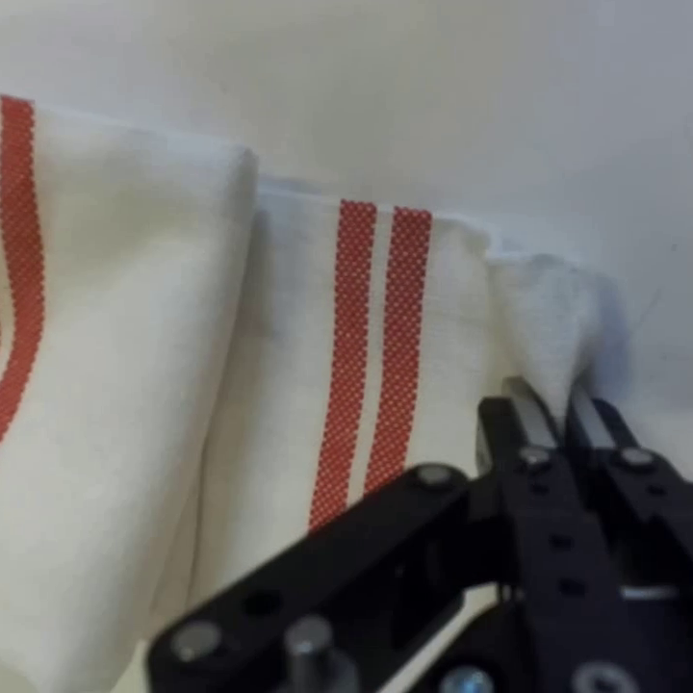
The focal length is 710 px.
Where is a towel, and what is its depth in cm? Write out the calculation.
Pixel: (185, 347)
Endpoints: (144, 634), (254, 160)
Size in pixels = sqrt((254 - 144)**2 + (634 - 160)**2) = 487 px
Real size ~ 13.8 cm
Depth = focal length * real size / size in pixels = 710 * 13.8 / 487 = 20.1 cm
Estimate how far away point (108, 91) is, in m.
0.213
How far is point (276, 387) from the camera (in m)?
0.205
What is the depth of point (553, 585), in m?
0.089
